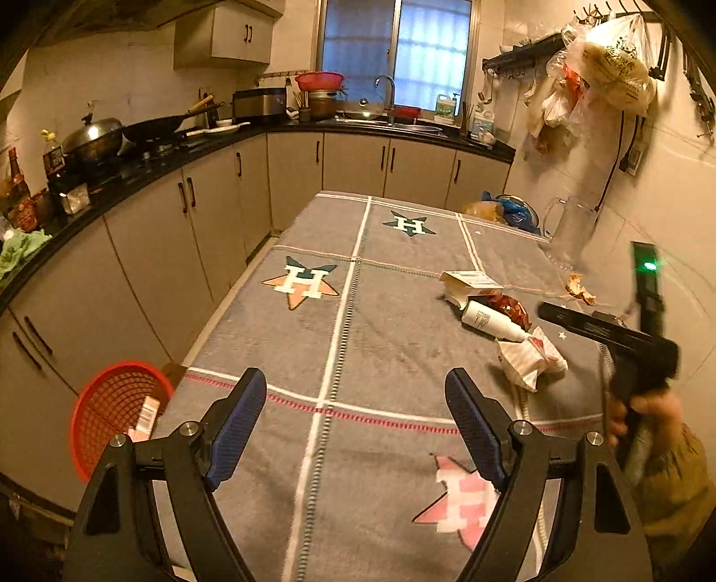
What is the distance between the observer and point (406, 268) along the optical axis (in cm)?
41.3

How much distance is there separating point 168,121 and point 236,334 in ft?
3.804

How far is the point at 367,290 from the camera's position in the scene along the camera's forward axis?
36.5 cm

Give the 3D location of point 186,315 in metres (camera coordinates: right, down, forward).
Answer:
(-0.730, 0.079, 1.020)

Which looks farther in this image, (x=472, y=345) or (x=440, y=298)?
(x=440, y=298)

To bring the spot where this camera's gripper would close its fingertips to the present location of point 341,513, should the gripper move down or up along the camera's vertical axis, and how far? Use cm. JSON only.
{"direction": "down", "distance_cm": 12.9}

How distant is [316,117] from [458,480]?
189.5cm

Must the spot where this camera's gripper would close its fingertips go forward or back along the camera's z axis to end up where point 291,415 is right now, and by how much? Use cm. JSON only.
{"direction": "forward", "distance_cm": 9.3}

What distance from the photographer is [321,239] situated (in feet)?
1.485

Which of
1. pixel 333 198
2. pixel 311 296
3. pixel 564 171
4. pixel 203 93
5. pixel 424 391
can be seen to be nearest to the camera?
pixel 424 391

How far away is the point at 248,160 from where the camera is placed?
4.139ft

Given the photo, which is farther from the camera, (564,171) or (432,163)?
(432,163)

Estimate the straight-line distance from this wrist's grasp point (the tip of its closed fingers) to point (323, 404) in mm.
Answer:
126

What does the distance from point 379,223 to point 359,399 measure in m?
0.365

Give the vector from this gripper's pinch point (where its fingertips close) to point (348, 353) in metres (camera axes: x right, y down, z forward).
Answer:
(-0.007, 0.023, 0.153)

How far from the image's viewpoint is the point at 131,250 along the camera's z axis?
650 millimetres

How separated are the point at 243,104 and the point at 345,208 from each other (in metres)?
1.327

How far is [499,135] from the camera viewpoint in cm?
137.4

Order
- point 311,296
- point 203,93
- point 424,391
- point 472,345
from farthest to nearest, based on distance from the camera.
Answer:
1. point 203,93
2. point 311,296
3. point 472,345
4. point 424,391

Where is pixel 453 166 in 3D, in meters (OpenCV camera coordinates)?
(0.545, -0.728, 1.342)

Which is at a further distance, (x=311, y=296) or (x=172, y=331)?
(x=172, y=331)

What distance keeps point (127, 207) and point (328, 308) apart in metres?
0.769

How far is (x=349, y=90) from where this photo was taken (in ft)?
5.319

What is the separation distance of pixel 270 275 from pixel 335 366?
17.1cm

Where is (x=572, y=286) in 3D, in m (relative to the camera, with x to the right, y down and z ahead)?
(0.422, -0.021, 0.414)

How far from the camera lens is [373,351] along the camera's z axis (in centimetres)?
28.9

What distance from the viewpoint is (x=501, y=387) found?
0.856 ft
